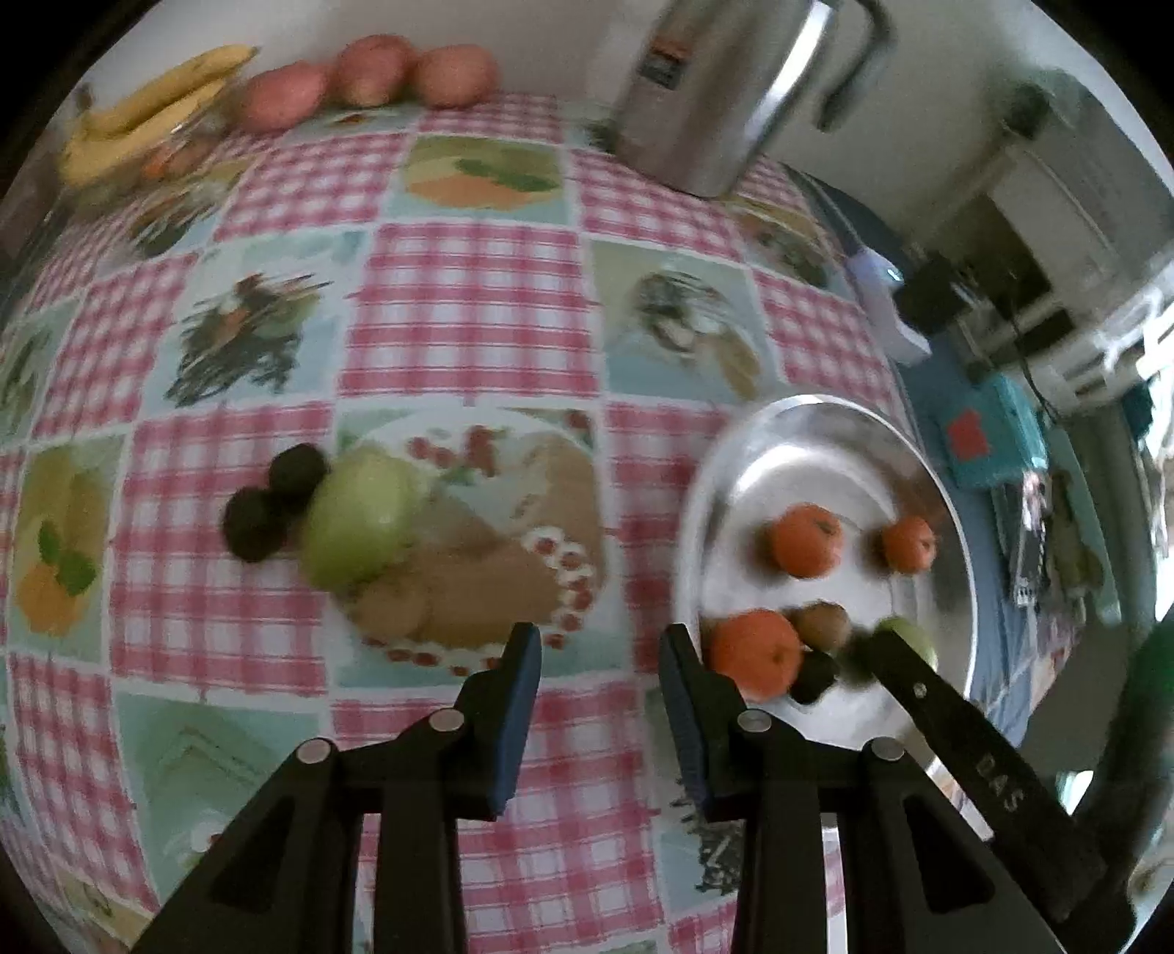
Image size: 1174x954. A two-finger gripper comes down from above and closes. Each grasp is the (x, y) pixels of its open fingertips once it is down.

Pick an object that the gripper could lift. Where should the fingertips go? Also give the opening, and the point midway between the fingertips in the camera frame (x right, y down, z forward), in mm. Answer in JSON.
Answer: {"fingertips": [[286, 562], [449, 541]], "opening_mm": 66, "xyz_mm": [-85, 13, 151]}

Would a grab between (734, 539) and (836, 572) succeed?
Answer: Yes

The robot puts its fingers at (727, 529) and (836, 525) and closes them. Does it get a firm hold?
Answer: Yes

